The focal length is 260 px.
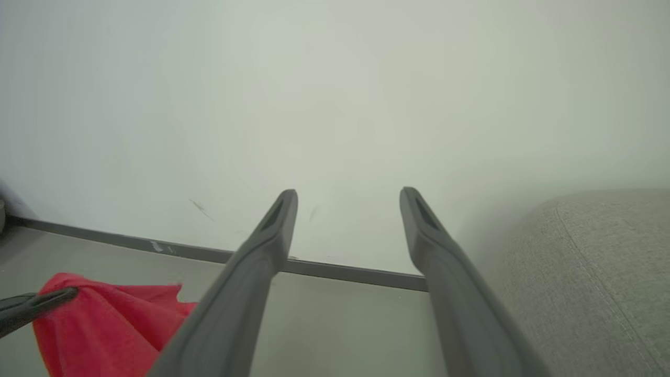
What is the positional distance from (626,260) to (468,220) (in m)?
0.233

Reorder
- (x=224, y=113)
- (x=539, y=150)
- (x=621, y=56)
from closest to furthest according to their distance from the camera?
(x=621, y=56) → (x=539, y=150) → (x=224, y=113)

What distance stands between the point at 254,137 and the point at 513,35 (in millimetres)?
366

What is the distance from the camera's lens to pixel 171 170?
50.5 cm

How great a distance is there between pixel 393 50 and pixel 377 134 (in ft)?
0.347

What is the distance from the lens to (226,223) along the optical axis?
1.836ft

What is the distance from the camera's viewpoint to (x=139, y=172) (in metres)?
0.530

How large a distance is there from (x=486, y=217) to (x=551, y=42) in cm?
23.9

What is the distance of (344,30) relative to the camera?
30.8 cm

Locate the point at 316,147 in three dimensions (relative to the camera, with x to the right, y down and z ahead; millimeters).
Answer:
(-31, -96, 405)

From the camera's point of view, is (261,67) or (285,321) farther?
(285,321)

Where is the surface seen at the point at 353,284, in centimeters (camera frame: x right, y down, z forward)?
(3.8, 17.3, 58.9)

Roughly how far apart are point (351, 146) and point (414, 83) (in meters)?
0.120

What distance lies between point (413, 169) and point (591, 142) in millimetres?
216

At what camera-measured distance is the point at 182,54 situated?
1.209 ft

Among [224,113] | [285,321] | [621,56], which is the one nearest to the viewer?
[621,56]

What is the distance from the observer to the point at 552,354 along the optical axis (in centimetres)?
20.0

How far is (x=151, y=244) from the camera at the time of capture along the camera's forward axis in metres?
0.671

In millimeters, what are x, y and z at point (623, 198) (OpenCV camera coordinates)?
(277, -10, 238)

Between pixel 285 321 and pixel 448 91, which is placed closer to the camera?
pixel 448 91

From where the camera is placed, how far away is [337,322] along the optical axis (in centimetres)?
51.5

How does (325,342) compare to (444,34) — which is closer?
(444,34)

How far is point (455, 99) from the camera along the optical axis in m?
0.322
